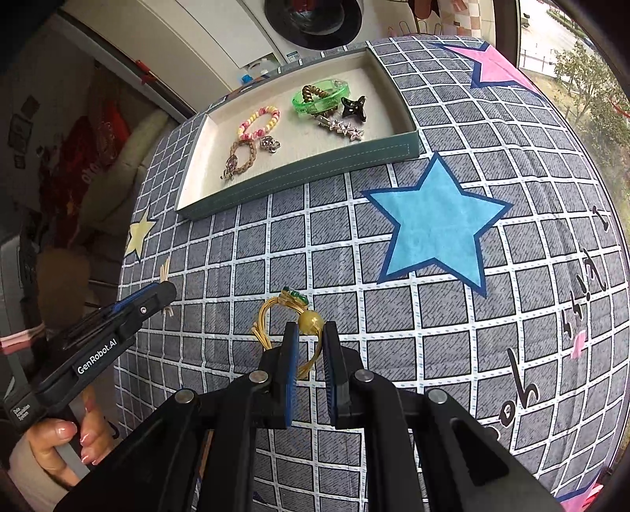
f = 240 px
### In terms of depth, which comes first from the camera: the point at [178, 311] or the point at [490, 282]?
The point at [490, 282]

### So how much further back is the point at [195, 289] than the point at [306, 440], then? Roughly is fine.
10 centimeters

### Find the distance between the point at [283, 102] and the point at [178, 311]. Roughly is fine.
33 centimeters

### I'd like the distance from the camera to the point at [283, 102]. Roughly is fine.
30 centimeters

